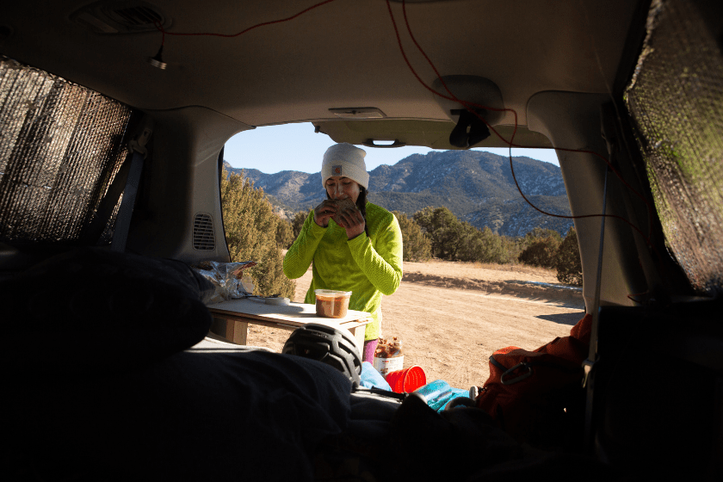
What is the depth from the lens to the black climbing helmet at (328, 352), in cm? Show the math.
Opposite edges: (284, 344), (360, 382)
True size across the view ≈ 28.2 cm
Apparent size = sqrt((360 - 284)^2 + (382 - 344)^2) = 85 px
Focal length ≈ 440 px
Distance from the camera = focal length * true size / apparent size = 440 * 28.2 / 85 = 146.0 cm
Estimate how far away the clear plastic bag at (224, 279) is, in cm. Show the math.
Opposite edges: (193, 266), (254, 265)
True size across the view ≈ 35.7 cm
Apparent size = sqrt((254 - 193)^2 + (266 - 265)^2) = 61 px
Distance from the camera = focal length * true size / apparent size = 440 * 35.7 / 61 = 257.5 cm
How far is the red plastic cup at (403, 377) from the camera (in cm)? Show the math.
Opposite edges: (389, 385), (425, 375)
True size across the view ≈ 16.9 cm
Apparent size = sqrt((425 - 389)^2 + (385 - 375)^2) = 37 px
Distance from the camera = focal length * true size / apparent size = 440 * 16.9 / 37 = 201.0 cm
